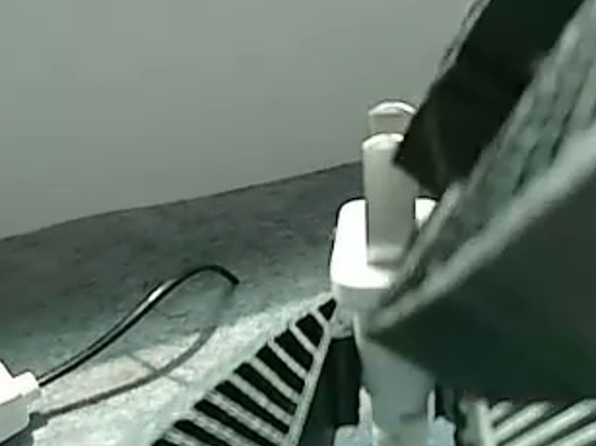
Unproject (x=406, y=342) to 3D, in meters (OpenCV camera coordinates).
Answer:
(0.009, 0.010, 0.073)

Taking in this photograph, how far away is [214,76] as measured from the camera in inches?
19.59

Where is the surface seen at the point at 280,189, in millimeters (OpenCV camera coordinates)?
(-10, -20, 517)

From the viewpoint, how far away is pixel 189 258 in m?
0.450

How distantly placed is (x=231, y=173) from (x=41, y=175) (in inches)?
4.17

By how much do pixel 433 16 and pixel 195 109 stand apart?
166 millimetres

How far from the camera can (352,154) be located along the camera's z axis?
1.851ft

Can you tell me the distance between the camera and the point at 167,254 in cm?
45.3

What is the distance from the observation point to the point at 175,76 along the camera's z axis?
48.7cm

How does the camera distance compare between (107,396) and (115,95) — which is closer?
(107,396)

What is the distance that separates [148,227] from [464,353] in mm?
425

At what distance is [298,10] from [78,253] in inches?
7.06

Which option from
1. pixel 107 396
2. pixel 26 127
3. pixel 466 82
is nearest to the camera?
pixel 466 82

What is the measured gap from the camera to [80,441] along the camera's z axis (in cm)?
33.8

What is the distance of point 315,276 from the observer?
432 millimetres

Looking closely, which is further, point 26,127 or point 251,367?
point 26,127

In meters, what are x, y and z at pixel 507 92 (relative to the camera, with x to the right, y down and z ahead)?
(0.023, -0.014, 0.094)

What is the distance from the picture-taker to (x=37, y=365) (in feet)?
1.244

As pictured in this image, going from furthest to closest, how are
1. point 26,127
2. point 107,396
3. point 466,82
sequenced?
point 26,127, point 107,396, point 466,82

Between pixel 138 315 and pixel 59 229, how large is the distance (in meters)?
0.100

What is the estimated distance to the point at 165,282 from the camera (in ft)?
1.399

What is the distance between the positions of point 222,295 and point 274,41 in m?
0.164
